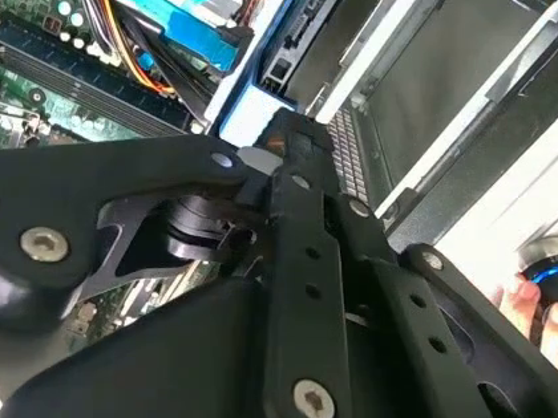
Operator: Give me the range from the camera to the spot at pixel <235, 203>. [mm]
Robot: 111 millimetres.
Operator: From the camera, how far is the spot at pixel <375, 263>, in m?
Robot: 0.104 metres.
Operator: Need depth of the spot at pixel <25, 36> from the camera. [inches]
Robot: 12.3 inches.
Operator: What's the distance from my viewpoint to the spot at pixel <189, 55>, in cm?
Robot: 28.6 centimetres.
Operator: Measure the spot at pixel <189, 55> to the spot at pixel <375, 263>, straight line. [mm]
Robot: 216 millimetres.
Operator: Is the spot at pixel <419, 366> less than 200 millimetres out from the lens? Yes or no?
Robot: Yes.
